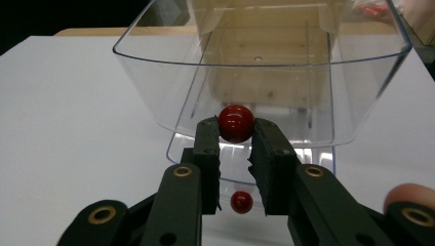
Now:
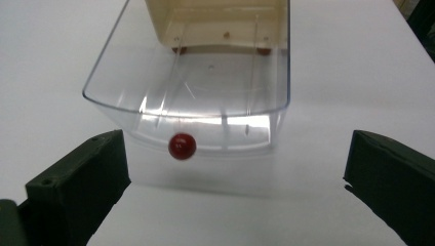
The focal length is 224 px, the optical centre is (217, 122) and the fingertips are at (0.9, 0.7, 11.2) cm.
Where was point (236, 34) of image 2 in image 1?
[279, 94]
